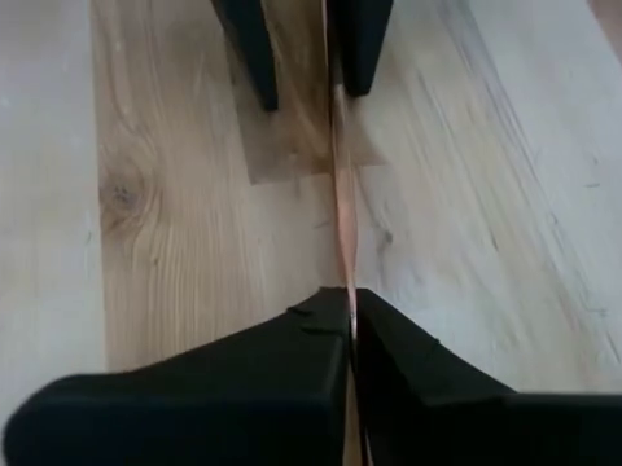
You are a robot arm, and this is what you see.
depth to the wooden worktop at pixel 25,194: 0.095 m
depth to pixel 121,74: 0.107 m
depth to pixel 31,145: 0.099 m
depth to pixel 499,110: 0.104 m
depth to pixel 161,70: 0.108 m
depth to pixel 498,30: 0.115 m
